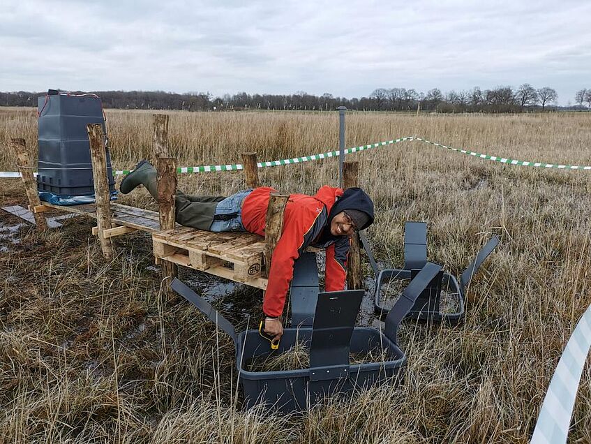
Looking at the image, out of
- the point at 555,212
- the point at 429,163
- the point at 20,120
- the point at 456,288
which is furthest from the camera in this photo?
the point at 20,120

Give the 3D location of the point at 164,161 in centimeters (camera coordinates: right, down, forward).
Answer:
(-107, -49, 336)

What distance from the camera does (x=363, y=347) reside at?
112 inches

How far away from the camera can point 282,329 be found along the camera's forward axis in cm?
261

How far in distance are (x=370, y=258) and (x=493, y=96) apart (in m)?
47.6

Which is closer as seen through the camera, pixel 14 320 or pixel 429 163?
pixel 14 320

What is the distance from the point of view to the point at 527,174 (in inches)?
337

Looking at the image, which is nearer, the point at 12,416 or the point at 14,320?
the point at 12,416

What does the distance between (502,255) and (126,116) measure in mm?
13289

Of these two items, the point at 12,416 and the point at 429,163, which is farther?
the point at 429,163

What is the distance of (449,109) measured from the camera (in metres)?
25.6

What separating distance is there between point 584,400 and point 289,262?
1.81 metres

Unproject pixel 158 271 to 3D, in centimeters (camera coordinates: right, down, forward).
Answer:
(-142, 51, 424)

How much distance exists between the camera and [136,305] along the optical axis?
345 cm

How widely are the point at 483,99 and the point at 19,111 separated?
128 ft

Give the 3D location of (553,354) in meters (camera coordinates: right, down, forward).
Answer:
(1.68, 0.86, 2.68)

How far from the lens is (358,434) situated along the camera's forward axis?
2051 millimetres

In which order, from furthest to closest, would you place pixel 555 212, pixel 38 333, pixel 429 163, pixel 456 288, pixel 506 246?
pixel 429 163 > pixel 555 212 > pixel 506 246 > pixel 456 288 > pixel 38 333

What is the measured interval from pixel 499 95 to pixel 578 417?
50.0m

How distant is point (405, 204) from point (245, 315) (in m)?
3.84

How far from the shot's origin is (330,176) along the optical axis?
7.94m

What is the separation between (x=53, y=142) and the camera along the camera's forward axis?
15.4 ft

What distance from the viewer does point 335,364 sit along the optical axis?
2.26 m
